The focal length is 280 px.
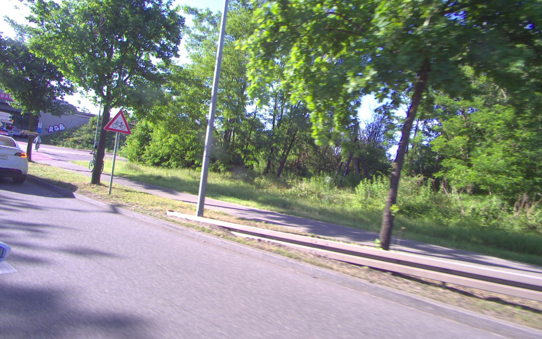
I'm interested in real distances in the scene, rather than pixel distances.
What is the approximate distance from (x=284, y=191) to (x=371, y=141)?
13.0 m

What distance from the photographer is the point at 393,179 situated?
17.5 feet

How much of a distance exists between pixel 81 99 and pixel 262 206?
26.2 feet

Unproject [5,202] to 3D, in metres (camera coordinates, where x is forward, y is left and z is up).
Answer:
(7.01, 6.71, -0.61)

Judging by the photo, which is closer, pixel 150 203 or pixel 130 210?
pixel 130 210

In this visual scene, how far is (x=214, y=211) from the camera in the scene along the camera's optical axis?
884cm

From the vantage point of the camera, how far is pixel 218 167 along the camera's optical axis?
21946 millimetres

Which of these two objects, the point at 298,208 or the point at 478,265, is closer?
the point at 478,265

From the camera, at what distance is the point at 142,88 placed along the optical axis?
11017mm

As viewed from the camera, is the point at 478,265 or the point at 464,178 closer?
the point at 478,265

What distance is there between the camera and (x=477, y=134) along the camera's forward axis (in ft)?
49.7

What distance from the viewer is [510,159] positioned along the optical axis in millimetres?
10556

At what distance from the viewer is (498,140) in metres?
13.4

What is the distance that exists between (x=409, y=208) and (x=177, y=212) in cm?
999

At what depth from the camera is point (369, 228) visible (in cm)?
904

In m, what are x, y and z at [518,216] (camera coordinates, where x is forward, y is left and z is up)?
(11.33, -10.00, -1.53)

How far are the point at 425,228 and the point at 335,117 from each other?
498cm

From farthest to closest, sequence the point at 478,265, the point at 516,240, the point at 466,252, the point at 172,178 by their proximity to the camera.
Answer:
the point at 172,178 > the point at 516,240 > the point at 466,252 > the point at 478,265

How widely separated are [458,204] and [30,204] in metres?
15.6

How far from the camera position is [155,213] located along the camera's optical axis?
7.60 meters

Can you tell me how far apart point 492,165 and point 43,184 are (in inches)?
685

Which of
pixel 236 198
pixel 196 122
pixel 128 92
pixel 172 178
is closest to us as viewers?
pixel 128 92

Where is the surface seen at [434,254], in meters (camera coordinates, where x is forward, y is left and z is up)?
(6.66, -3.88, -1.78)
